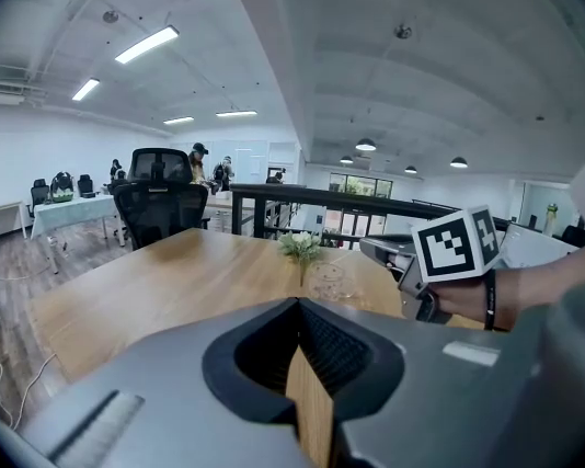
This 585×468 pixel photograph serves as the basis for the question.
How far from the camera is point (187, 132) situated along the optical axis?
4890 mm

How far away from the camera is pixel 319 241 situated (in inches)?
28.67

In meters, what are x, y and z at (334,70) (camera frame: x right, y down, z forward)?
(0.915, -3.662, 2.635)

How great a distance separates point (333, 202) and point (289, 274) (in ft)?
1.581

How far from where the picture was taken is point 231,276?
51.1 cm

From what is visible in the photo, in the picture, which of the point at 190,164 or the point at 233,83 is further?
the point at 233,83

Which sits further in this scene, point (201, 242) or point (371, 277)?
point (201, 242)

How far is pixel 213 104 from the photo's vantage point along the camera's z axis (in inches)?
165.29

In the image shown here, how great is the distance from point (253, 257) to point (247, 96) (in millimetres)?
5599

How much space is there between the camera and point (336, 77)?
2.845 m

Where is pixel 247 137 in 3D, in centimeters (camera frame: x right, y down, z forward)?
(-157.7, -324.5, 497.3)

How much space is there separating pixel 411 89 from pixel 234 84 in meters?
4.634

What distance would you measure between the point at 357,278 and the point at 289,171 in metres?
5.392

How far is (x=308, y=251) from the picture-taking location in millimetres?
668

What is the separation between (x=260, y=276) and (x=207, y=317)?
0.217 meters

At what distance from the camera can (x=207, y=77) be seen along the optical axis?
117.10 inches

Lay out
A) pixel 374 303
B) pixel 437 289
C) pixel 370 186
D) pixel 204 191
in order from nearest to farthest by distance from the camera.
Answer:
pixel 437 289, pixel 374 303, pixel 204 191, pixel 370 186

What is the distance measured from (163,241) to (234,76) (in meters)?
4.794

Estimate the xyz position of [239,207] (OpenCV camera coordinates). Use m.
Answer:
(-0.322, -0.156, 0.967)

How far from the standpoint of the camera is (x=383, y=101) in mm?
3341

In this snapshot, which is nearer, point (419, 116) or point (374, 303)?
point (374, 303)

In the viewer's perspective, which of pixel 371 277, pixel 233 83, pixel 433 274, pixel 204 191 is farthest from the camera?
pixel 233 83

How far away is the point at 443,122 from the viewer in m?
3.246
